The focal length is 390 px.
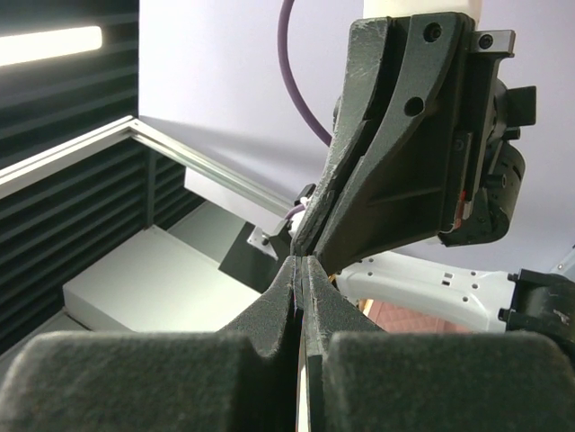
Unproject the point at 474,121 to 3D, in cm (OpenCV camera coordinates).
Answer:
(8.8, -4.4, 18.0)

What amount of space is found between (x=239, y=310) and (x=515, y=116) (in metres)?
2.901

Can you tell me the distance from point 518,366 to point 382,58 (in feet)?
0.555

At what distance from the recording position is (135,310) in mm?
2877

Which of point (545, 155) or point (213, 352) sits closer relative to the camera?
point (213, 352)

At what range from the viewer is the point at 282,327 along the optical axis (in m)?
0.079

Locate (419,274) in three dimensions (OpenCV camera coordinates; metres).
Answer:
(0.150, 0.067, 0.435)

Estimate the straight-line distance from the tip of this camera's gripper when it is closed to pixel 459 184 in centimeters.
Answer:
8.7

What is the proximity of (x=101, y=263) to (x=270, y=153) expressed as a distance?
2731 millimetres

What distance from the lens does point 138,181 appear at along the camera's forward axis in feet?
10.123

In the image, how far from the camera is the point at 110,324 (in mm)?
2885

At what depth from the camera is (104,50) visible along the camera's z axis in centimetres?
223.5

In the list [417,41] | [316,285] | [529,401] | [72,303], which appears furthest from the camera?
[72,303]

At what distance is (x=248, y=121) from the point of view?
794mm

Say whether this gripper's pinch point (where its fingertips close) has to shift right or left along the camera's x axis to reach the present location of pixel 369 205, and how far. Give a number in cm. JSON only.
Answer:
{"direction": "right", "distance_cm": 3.0}

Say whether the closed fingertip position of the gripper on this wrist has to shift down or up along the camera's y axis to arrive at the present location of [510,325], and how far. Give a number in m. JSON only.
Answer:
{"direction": "down", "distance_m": 0.089}

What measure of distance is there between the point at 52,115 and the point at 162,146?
1630mm

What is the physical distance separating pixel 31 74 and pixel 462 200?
232.0 cm

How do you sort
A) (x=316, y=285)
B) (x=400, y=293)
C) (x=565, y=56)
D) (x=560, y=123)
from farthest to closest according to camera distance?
(x=560, y=123) > (x=565, y=56) > (x=400, y=293) > (x=316, y=285)

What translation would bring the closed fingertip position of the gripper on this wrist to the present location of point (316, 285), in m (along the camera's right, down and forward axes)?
(0.002, 0.002, -0.042)

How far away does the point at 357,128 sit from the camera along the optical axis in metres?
0.173

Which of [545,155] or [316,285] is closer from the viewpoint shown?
[316,285]

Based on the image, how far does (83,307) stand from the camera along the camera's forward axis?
9.624 feet

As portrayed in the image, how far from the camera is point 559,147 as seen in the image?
554 mm

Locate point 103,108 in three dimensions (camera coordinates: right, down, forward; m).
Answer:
(-1.112, -0.650, 2.418)

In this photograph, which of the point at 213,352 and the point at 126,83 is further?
the point at 126,83

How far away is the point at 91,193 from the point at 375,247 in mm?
2893
